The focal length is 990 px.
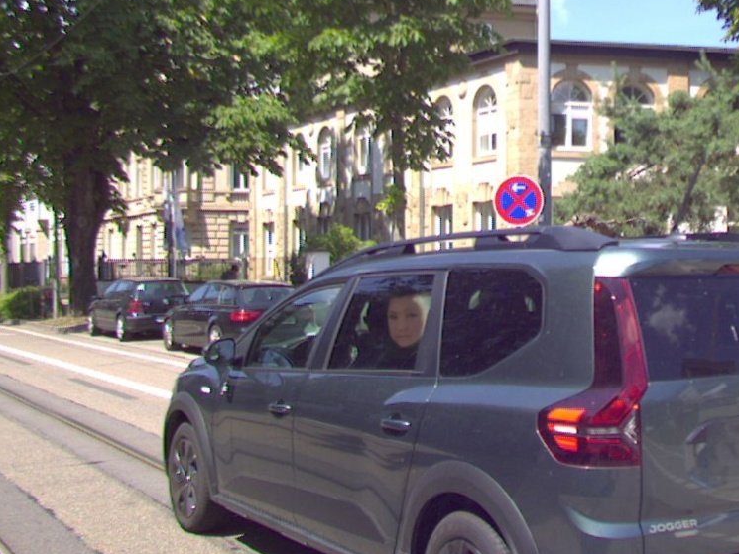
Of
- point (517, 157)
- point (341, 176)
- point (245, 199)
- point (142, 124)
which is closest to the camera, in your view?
point (142, 124)

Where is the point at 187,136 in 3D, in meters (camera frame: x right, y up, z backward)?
(-4.74, 3.74, -28.16)

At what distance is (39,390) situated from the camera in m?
14.1

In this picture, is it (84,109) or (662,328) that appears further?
(84,109)

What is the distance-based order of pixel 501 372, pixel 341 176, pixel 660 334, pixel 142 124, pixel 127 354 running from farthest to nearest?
pixel 341 176 → pixel 142 124 → pixel 127 354 → pixel 501 372 → pixel 660 334

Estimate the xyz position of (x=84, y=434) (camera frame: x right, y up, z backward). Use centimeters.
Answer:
(-259, -144, -1001)

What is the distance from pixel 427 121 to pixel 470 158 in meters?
16.8

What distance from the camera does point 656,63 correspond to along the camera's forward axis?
28618 mm

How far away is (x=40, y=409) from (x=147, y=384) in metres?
2.88

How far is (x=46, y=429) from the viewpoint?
10366mm

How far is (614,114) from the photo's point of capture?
76.0ft

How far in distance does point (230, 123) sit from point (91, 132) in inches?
259

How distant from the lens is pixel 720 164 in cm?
2134

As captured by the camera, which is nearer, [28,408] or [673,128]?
[28,408]

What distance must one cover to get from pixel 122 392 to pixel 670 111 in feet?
52.3

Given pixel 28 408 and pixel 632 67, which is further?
pixel 632 67

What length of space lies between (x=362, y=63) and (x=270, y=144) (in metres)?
10.8

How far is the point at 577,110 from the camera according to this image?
28989 millimetres

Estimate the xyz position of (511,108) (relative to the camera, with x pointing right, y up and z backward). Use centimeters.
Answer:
(420, 483, -2878)

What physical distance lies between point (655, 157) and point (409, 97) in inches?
393

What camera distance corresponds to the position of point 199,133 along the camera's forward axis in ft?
90.0

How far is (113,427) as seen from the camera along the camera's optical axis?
10407mm

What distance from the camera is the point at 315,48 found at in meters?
12.9
